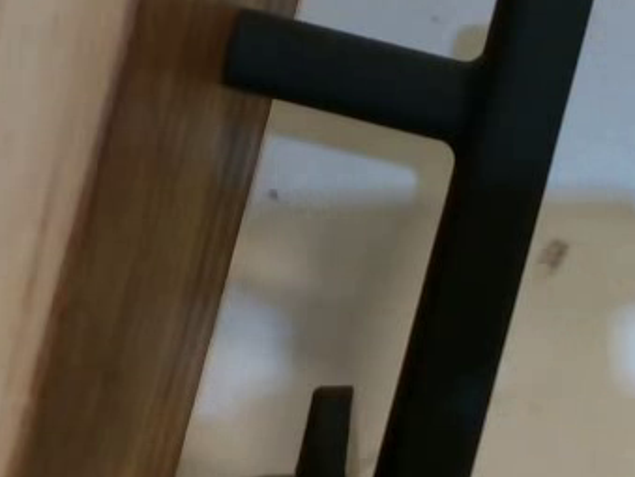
In camera coordinates, the spot at pixel 328,320 has a depth of 249 millimetres.
In camera coordinates, the spot at pixel 360,281 has a depth of 249 millimetres.
In camera coordinates, the spot at pixel 25,365 has a depth of 116 millimetres.
In camera coordinates, the spot at pixel 257,328 has a depth of 251 millimetres.
In camera coordinates, the spot at pixel 364,408 has a depth of 248 millimetres.
